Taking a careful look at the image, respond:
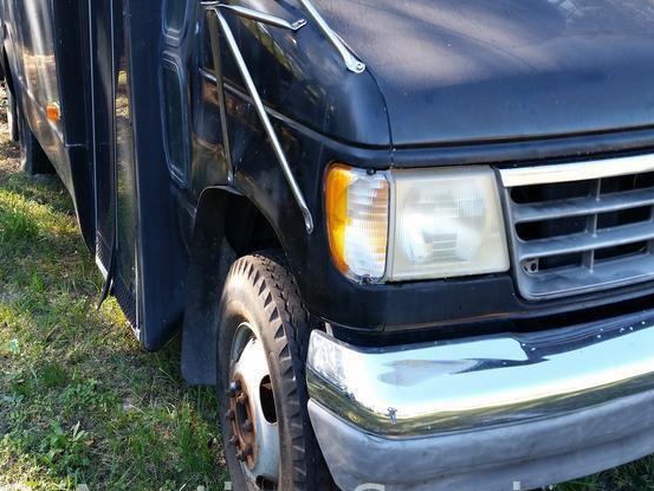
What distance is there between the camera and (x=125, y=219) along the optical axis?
11.2 feet

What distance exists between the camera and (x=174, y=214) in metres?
3.16

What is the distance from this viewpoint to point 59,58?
3.98m

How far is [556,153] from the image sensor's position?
6.99 feet

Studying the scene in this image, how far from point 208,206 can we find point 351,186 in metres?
0.89

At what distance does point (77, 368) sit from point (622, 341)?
2504 mm

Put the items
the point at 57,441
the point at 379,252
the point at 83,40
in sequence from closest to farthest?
the point at 379,252 → the point at 57,441 → the point at 83,40

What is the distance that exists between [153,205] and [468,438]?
5.14 ft

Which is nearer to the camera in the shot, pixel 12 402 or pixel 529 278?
pixel 529 278

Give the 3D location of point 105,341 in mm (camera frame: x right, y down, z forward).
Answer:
(-1050, 454, 4131)

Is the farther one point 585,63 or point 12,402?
point 12,402

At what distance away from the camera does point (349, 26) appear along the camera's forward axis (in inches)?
87.7

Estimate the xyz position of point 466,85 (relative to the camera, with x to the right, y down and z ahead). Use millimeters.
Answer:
(335, -383, 2077)

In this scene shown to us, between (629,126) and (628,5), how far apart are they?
0.57 m

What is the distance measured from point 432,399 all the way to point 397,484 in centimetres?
25

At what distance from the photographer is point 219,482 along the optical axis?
10.4ft

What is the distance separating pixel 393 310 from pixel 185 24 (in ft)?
4.28

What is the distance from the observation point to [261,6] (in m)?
2.36

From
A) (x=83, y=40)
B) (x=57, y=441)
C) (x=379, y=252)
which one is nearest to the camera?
(x=379, y=252)

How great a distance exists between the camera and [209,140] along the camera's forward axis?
2.70 meters

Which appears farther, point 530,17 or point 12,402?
point 12,402

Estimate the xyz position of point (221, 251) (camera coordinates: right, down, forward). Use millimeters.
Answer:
(-370, 21, 3052)

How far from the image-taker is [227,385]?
290 cm
